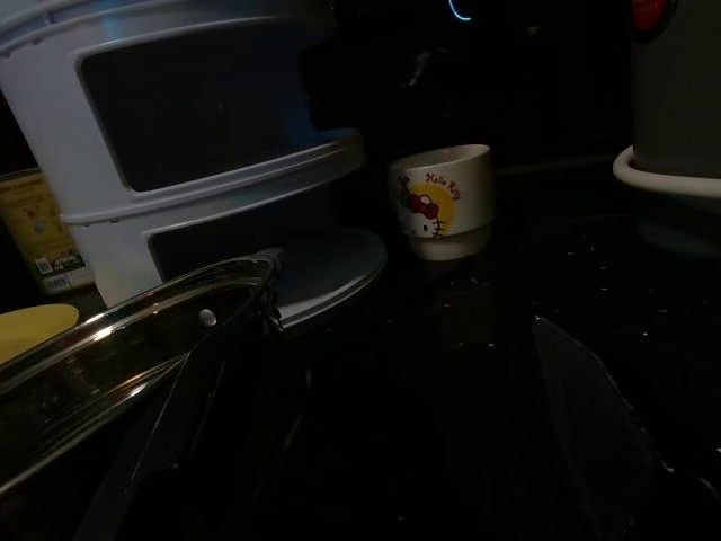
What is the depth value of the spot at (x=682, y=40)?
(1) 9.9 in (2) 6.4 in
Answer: (1) 9.9 in
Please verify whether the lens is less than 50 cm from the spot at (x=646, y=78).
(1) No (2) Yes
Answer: (2) Yes
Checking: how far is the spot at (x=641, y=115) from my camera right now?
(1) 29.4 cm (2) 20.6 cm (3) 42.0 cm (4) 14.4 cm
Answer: (1) 29.4 cm
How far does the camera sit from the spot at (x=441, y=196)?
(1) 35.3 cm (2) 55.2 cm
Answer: (1) 35.3 cm
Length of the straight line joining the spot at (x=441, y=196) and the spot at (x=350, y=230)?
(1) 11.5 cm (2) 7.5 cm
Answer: (1) 11.5 cm
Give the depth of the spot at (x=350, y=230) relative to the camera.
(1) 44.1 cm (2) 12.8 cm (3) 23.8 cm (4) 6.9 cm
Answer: (1) 44.1 cm
